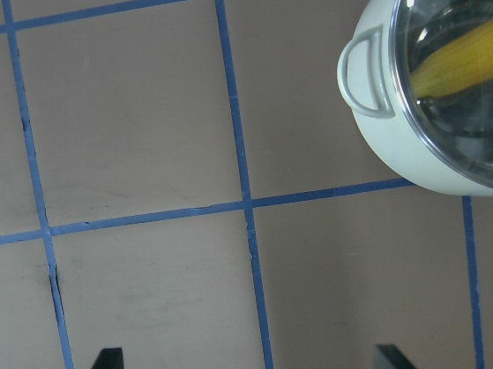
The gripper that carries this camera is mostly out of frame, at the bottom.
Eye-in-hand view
From the hand's current position, the lid at [441, 35] is to the right.
Your fingertips get to the corn at [460, 66] if you move the hand 20 cm right, 16 cm up and 21 cm forward.
In the pointing direction, the distance still to close between the jaws and the lid at [441, 35] is 24 cm.
